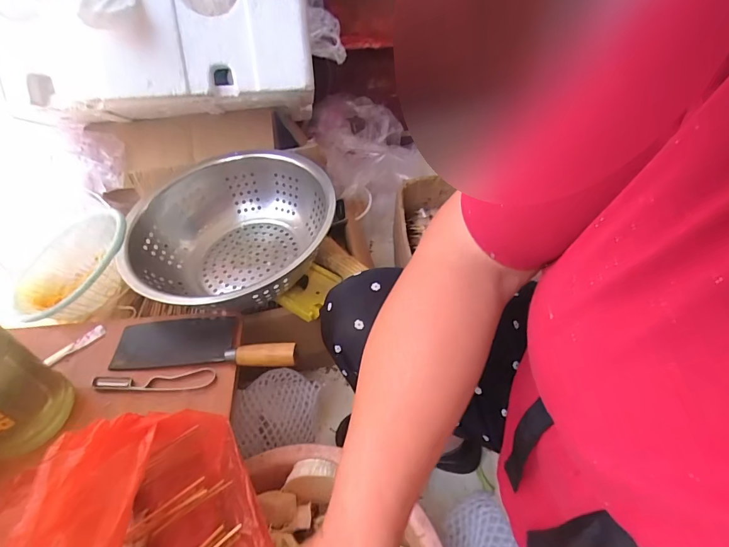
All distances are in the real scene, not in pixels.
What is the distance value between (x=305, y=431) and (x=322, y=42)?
0.823 meters

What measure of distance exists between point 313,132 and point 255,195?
0.502 metres

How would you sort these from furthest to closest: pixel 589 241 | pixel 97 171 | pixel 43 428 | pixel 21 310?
1. pixel 97 171
2. pixel 21 310
3. pixel 43 428
4. pixel 589 241

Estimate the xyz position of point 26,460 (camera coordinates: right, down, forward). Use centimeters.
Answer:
(-41.6, 23.0, 48.9)

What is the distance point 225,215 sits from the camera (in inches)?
32.21

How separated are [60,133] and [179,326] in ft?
1.607

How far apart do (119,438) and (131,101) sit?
0.565 metres

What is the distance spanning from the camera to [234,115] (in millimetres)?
850

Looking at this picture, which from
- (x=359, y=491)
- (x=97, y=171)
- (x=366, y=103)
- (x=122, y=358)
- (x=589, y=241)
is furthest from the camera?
(x=366, y=103)

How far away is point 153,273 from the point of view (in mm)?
685

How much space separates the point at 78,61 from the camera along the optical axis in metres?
0.624

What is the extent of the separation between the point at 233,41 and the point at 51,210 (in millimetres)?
473

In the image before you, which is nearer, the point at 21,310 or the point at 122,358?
the point at 122,358

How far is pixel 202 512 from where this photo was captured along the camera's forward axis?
439 mm

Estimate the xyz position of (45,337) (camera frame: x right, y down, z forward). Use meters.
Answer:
(-0.496, 0.099, 0.616)

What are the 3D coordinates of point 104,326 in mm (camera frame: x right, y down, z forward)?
(-402, 82, 615)

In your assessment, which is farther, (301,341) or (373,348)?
(301,341)

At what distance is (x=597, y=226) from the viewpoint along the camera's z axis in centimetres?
20.3

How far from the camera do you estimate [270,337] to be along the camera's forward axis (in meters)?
0.719

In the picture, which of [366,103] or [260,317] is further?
[366,103]

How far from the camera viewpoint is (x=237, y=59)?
0.716 meters

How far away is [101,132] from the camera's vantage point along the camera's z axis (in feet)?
2.713

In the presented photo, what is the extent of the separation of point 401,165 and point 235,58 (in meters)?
0.499
